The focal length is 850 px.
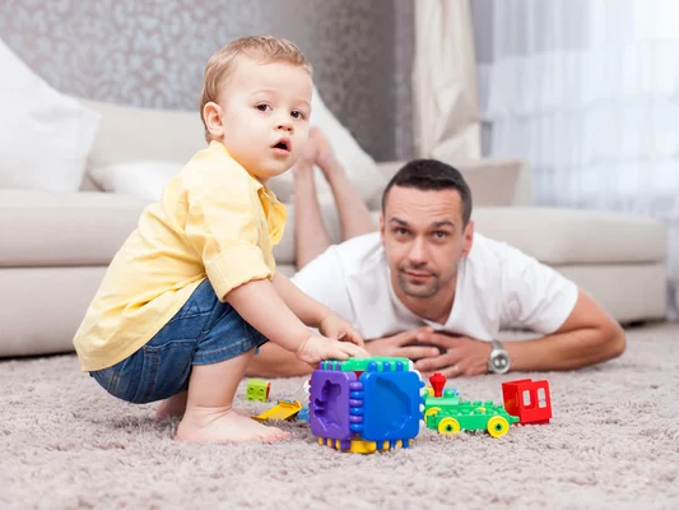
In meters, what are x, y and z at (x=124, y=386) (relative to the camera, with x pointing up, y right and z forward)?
(-0.19, -0.31, 1.23)

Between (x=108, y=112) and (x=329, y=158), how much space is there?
858 millimetres

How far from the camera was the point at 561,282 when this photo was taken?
1.94 metres

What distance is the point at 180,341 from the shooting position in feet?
3.83

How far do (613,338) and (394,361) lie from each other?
103cm

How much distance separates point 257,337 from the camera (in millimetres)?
1199

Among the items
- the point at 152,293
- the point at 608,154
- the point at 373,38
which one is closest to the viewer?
the point at 152,293

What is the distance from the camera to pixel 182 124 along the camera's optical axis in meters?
3.18

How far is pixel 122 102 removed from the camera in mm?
3563

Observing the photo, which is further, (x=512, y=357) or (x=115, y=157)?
(x=115, y=157)

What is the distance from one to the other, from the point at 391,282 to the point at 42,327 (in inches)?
35.1

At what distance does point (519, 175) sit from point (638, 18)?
0.82 m

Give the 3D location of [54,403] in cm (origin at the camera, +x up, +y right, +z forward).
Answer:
(-26, -50, 149)

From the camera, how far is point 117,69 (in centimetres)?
353

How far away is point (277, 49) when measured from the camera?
120 cm

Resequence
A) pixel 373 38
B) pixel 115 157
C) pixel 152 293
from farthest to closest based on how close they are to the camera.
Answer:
pixel 373 38, pixel 115 157, pixel 152 293

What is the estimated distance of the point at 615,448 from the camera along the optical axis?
3.67 ft

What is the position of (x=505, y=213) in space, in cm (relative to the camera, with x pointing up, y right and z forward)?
(14, 54, 276)

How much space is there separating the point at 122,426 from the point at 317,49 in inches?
121

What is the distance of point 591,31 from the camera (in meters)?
3.53

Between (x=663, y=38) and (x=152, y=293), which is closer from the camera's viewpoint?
(x=152, y=293)

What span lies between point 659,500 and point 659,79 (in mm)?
2783

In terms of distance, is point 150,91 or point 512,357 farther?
point 150,91
